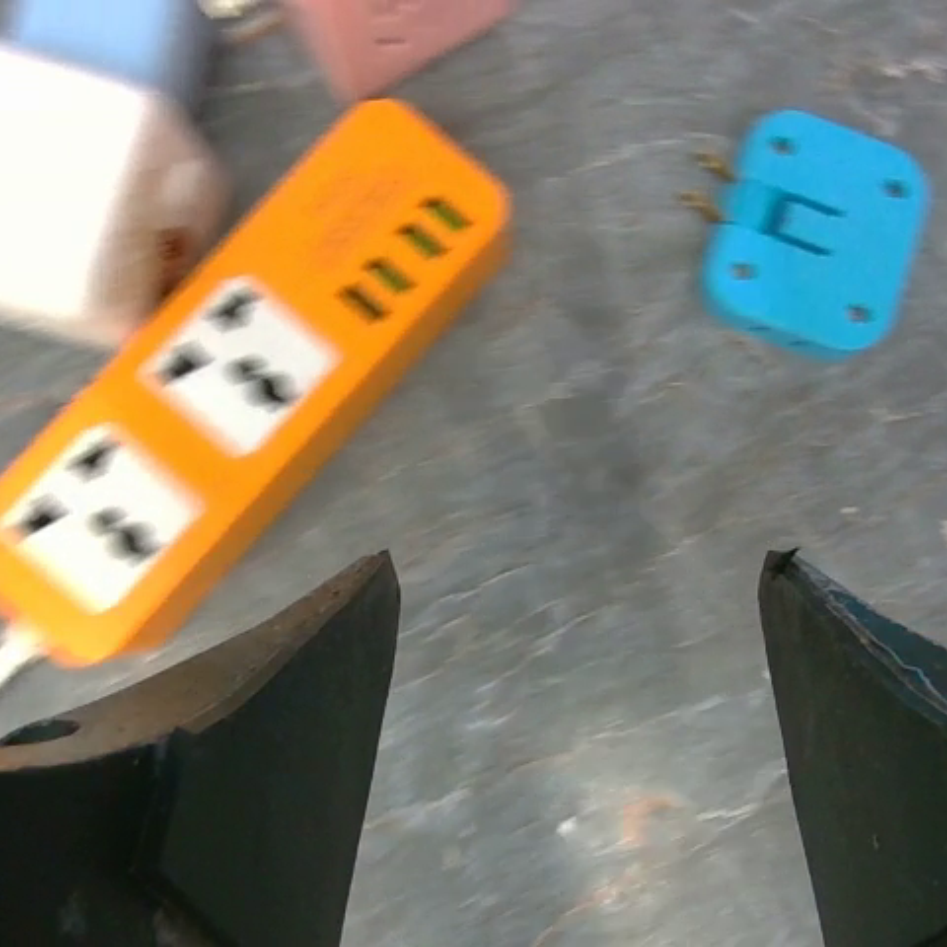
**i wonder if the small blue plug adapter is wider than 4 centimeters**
Yes

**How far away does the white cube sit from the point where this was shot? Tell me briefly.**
It's 18.3 centimeters away.

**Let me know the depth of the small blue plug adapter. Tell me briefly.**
It's 24.5 centimeters away.

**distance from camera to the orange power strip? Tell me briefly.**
20.9 centimeters or so.

